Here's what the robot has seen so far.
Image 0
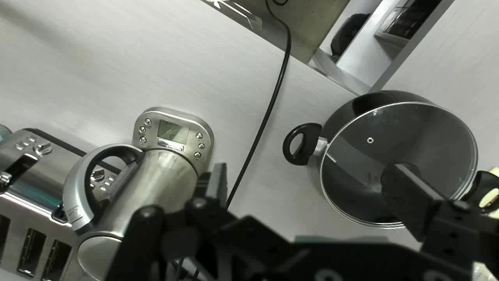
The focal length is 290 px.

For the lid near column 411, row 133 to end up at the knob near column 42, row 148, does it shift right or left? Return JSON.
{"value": "left"}

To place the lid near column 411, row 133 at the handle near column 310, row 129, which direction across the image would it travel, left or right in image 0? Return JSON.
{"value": "left"}

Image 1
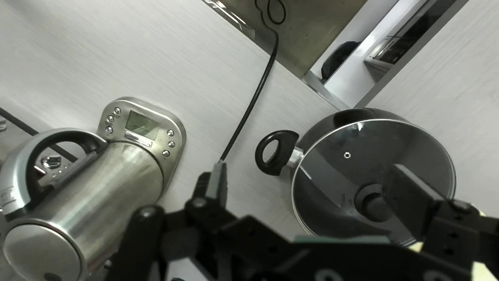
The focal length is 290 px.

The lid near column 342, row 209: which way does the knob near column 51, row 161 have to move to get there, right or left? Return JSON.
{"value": "right"}

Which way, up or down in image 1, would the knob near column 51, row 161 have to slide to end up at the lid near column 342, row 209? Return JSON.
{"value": "down"}

